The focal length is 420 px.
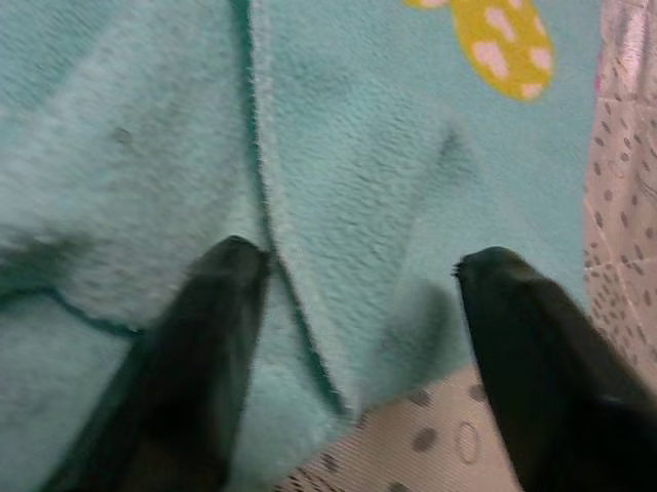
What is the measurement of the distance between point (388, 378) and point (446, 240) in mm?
41

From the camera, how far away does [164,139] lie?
0.263 feet

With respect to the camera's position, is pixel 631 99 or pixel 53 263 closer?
pixel 53 263

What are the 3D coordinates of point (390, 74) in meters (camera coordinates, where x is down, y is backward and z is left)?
(-0.052, -0.129, -0.019)

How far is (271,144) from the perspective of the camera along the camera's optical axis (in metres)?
0.097

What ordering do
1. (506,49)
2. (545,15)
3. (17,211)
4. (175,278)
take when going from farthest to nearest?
(545,15), (506,49), (175,278), (17,211)

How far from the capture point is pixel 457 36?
0.529 ft

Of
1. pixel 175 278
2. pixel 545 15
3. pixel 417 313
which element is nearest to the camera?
pixel 175 278

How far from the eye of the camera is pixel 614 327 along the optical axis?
0.529ft

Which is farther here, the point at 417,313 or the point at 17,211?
the point at 417,313

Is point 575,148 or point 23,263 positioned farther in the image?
point 575,148

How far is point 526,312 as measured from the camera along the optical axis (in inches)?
2.76

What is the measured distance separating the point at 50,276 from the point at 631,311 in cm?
19.9

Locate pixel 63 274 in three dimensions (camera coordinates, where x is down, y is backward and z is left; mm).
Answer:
(5, -70, 44)

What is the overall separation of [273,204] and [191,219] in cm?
1.9

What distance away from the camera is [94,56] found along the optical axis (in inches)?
3.12

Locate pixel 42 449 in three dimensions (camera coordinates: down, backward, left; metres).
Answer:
(0.033, -0.068, 0.046)

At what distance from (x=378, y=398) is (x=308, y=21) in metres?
0.101

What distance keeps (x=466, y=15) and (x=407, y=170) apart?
0.336 feet

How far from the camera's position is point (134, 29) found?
3.27 inches

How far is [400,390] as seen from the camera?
10.2 cm

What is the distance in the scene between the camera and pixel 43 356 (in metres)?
0.070

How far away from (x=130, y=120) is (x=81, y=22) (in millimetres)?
30
